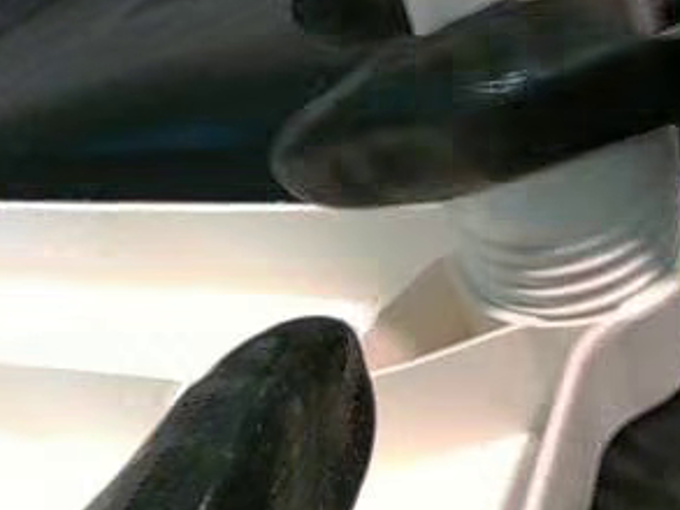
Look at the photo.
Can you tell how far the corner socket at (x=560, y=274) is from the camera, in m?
0.172 m from the camera.
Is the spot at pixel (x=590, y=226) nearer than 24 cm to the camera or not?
yes
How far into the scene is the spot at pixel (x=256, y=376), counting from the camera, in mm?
85 mm or so.
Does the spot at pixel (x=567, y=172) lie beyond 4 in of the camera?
yes
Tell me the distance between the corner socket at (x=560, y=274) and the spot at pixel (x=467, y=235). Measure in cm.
Roughly 1.9 cm.
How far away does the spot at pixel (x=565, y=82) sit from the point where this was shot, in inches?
Roughly 5.1 in from the viewpoint.
